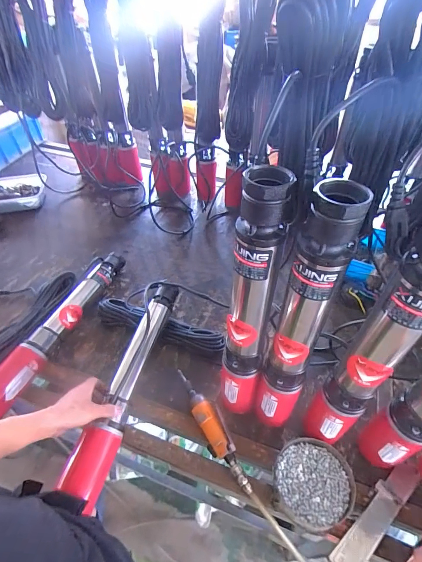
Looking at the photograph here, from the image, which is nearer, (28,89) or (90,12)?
(90,12)

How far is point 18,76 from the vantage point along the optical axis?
0.981 metres

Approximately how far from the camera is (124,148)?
3.956 ft

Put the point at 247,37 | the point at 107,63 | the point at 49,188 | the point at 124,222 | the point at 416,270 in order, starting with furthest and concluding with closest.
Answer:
the point at 49,188 → the point at 124,222 → the point at 107,63 → the point at 247,37 → the point at 416,270

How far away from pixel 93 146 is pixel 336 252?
119.0 centimetres

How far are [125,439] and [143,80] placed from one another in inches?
36.05

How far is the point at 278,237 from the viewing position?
360 millimetres

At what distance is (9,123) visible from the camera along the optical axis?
1.426 m

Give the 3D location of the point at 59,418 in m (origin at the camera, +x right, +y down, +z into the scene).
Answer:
(-0.253, 0.230, 0.514)

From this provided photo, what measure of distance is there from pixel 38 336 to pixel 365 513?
77.0 centimetres

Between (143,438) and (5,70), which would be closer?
(143,438)

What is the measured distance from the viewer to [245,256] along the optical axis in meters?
0.376

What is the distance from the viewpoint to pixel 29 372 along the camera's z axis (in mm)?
682

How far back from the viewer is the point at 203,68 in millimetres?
883

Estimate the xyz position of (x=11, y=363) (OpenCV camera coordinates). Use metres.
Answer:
(-0.450, 0.186, 0.695)

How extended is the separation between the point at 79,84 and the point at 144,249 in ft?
1.874

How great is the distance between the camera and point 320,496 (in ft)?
1.826

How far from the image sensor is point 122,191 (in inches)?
50.02

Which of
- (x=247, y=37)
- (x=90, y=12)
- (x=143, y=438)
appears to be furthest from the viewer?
(x=90, y=12)

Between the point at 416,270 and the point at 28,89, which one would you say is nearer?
the point at 416,270

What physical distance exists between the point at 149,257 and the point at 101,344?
356 mm

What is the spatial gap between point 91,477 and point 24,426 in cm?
15.2

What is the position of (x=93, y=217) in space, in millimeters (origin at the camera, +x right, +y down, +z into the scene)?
(-452, -245, 1192)
